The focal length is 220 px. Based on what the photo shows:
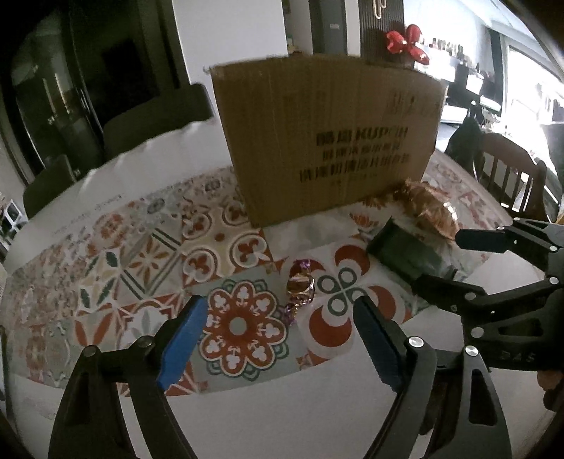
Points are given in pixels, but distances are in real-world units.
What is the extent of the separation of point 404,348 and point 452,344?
0.123 meters

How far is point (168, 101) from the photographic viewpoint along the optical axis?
0.466 m

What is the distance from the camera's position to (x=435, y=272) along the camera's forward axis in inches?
6.23

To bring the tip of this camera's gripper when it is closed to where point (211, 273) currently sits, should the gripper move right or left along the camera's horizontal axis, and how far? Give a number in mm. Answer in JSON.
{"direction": "left", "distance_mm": 63}

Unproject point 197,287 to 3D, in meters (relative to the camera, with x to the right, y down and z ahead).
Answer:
(-0.076, 0.044, 0.186)

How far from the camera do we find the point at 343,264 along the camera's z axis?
0.614ft

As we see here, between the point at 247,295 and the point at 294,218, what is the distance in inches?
3.66

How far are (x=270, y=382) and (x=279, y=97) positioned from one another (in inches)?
7.79

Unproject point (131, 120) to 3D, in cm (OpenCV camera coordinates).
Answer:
(-43.5, -35.2, 45.7)

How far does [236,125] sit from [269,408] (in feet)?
0.650

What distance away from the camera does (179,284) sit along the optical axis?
0.190 m

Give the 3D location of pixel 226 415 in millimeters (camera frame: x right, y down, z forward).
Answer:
(-39, 127, 116)

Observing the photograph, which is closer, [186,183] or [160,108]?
[186,183]

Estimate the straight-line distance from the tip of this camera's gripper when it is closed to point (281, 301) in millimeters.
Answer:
44

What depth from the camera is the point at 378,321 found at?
0.085 meters

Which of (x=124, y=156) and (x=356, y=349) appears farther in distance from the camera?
(x=124, y=156)

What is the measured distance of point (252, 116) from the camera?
0.130 meters

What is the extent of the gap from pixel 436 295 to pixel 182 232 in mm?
250

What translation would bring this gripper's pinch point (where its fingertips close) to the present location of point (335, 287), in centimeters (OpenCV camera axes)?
(4.7, 0.5, 4.4)

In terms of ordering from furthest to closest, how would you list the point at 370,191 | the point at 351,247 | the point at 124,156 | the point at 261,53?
the point at 261,53, the point at 124,156, the point at 370,191, the point at 351,247

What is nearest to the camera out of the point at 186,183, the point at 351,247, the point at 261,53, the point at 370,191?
the point at 351,247

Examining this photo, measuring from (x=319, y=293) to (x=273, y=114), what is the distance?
142mm

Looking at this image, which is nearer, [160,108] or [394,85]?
[394,85]

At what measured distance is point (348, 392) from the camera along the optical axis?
0.395 feet

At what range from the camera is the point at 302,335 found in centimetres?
15.3

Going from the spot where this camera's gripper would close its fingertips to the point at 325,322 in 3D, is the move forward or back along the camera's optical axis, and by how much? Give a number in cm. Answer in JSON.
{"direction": "forward", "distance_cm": 2.6}

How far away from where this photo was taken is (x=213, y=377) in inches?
5.33
